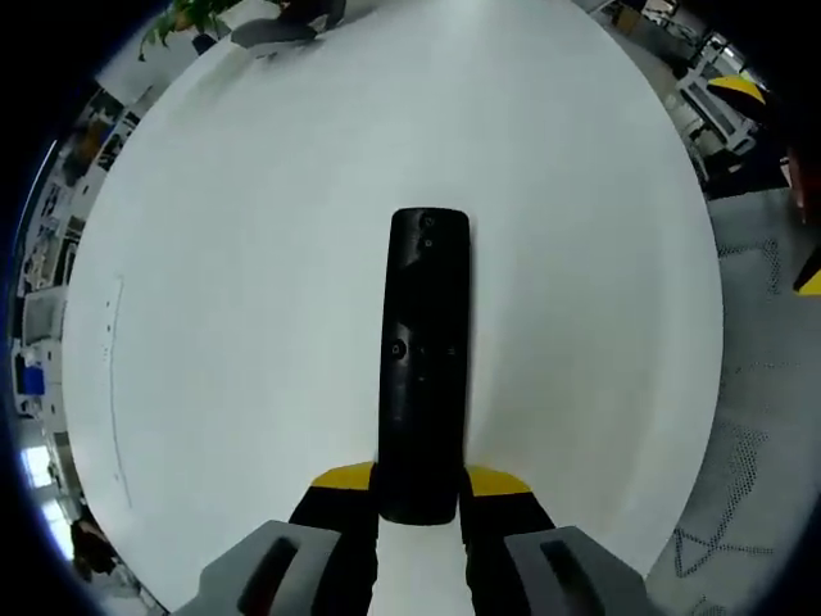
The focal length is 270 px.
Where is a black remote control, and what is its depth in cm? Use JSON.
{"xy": [423, 379], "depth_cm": 10.7}
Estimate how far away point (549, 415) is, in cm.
12.5
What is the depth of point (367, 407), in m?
0.130
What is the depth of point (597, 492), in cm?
11.8
